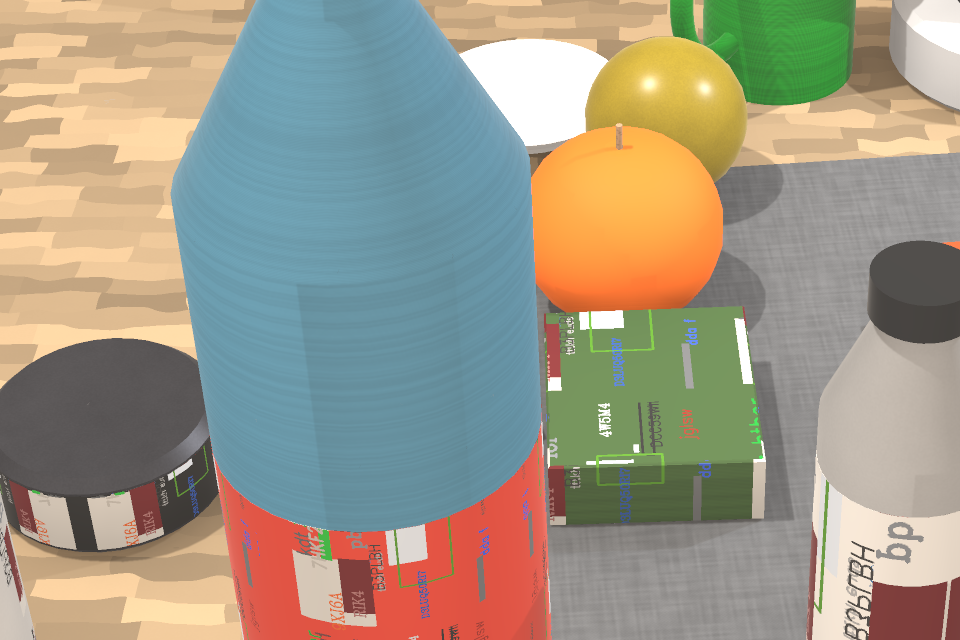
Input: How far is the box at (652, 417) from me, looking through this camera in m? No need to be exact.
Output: 0.79 m
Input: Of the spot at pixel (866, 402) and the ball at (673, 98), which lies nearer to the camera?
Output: the spot at pixel (866, 402)
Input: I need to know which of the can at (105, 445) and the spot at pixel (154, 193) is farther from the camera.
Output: the spot at pixel (154, 193)
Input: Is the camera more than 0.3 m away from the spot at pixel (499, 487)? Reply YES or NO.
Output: YES
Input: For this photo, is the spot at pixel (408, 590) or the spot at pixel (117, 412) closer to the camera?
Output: the spot at pixel (408, 590)
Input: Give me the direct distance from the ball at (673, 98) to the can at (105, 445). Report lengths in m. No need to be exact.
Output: 0.27 m
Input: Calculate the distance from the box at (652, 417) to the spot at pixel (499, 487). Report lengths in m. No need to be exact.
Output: 0.22 m
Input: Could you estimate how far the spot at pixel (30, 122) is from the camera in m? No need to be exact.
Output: 1.02 m
